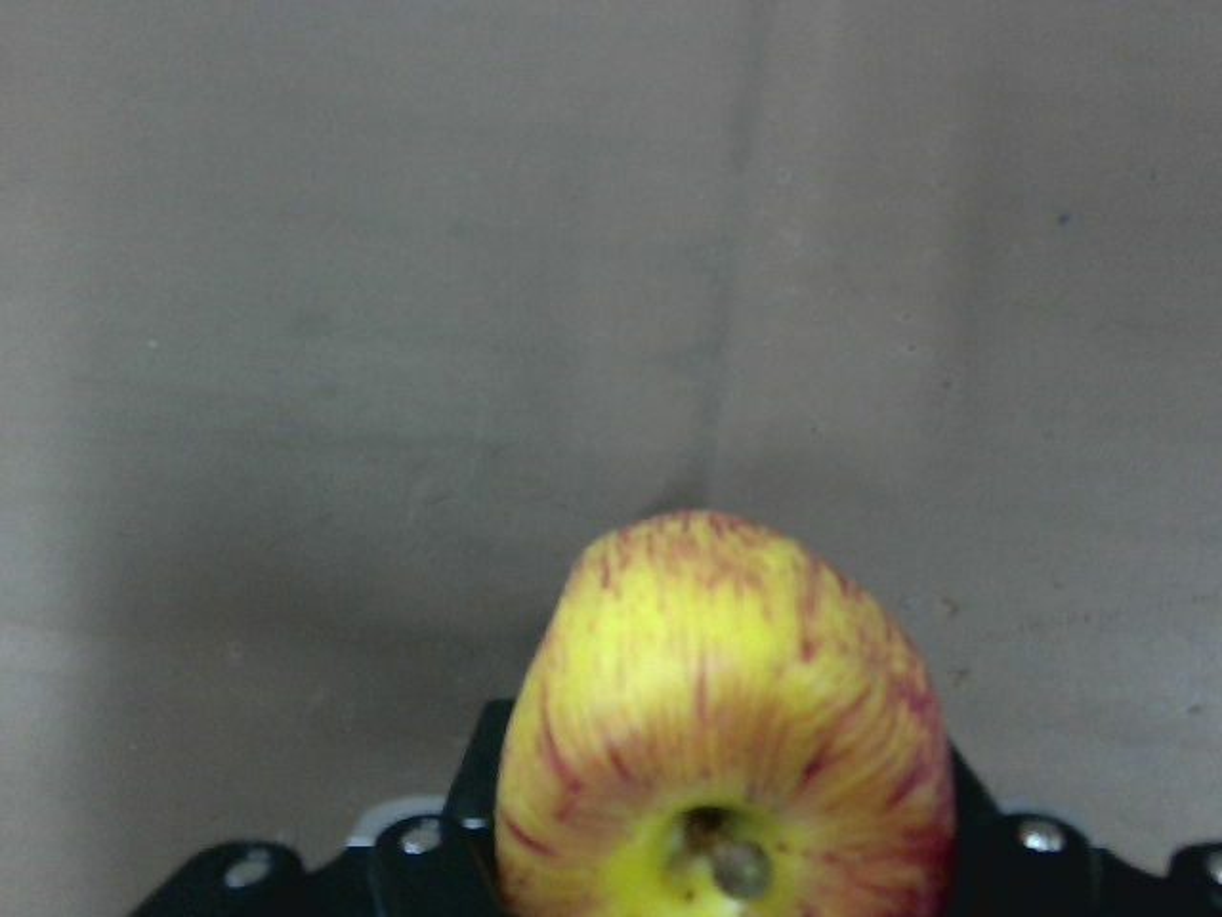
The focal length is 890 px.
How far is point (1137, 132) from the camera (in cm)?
16.6
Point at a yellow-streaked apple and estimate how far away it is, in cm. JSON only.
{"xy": [728, 746], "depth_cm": 10.7}
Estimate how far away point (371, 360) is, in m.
0.167
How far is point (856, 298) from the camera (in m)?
0.168
